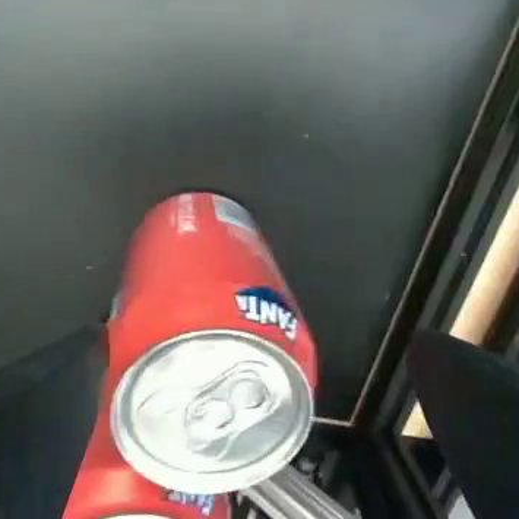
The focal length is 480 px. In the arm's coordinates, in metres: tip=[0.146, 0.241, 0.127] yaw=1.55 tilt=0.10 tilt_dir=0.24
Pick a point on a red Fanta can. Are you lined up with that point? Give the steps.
Red Fanta can: at (203, 372)
Spot straight below the gripper: (230, 172)
Gap right in the picture ≈ -0.013 m
Gap up in the picture ≈ -0.021 m
Picture right, in the arm's axes = (cos(yaw), sin(yaw)) = (cos(1.55), sin(1.55)) = (0.021, 1.000)
Picture up, in the arm's axes = (-sin(yaw), cos(yaw)) = (-1.000, 0.021)
Move = gap right × picture right + gap up × picture up = -0.013 × (0.021, 1.000) + (-0.021) × (-1.000, 0.021) = (0.021, -0.013) m
New position = tip + move = (0.146, 0.241) + (0.021, -0.013) = (0.167, 0.228) m
Length of the move = √(0.021² + (-0.013)²) = 0.025 m
Lined up (within 0.02 m)? 0.025 ≥ 0.02, so no
